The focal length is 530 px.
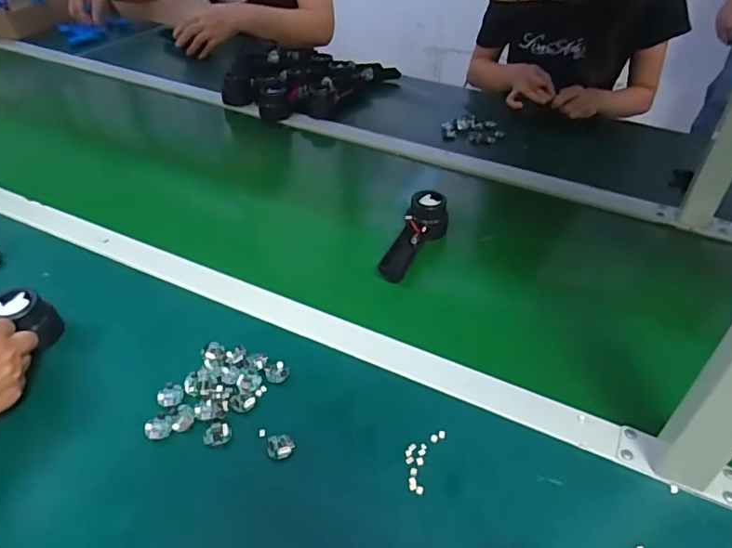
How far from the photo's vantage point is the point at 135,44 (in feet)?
4.130

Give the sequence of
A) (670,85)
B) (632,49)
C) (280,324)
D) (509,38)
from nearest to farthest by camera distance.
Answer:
(280,324), (632,49), (509,38), (670,85)

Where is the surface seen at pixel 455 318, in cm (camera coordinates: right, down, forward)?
(26.6, 13.1, 154.9)

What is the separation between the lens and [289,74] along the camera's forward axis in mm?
1030

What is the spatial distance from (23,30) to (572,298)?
4.569 feet

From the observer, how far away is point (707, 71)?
145.4cm

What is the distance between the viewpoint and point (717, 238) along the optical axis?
2.351 feet

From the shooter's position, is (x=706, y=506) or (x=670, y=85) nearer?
(x=706, y=506)

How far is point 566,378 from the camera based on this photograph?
126.9 centimetres

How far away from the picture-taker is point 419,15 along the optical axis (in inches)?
74.48

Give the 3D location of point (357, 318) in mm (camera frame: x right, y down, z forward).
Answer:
(-26, 147, 1751)

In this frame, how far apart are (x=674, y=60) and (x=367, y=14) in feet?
3.558

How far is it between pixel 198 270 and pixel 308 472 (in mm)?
310

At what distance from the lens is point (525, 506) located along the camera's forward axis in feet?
1.434

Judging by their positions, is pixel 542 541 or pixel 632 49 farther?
pixel 632 49

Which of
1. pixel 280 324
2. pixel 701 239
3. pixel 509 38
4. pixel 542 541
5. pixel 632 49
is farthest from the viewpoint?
pixel 509 38

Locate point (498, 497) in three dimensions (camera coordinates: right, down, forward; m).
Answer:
(0.113, 0.191, 0.445)

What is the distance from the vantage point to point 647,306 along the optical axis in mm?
964

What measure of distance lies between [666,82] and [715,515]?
1666 mm

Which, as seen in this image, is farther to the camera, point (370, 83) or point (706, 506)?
point (370, 83)

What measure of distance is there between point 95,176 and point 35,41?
21.12 inches

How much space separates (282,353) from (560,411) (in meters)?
0.288

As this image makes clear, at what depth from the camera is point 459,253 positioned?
4.801 feet
